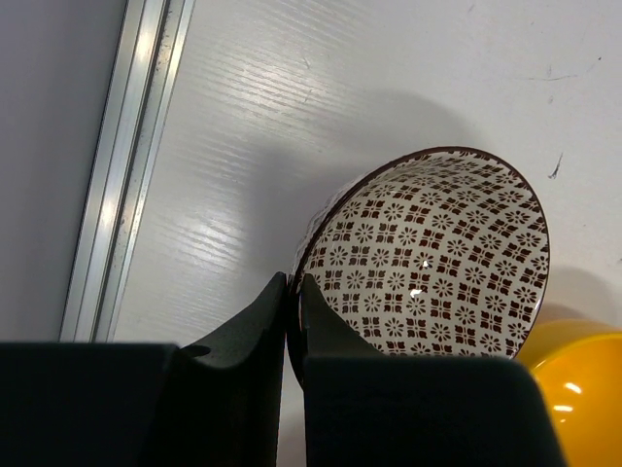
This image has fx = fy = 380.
Q: I need the actual distance from the spot at column 259, row 245 to the spot at column 134, row 97, not the on-screen one.
A: My estimate is 0.102 m.
Q: What's the camera depth reading for the spot at column 134, row 97?
A: About 0.196 m from the camera.
Q: Which is more close to camera, the spot at column 122, row 245 or the spot at column 403, row 208?
A: The spot at column 403, row 208, I think.
Q: between the spot at column 319, row 277 and the spot at column 259, row 245 which is further from camera
A: That would be the spot at column 259, row 245.
Q: Looking at this photo, what's the depth of the spot at column 295, row 210?
A: Estimated at 0.213 m.
Q: distance from the spot at column 295, row 210 to the spot at column 319, row 277?
A: 0.050 m
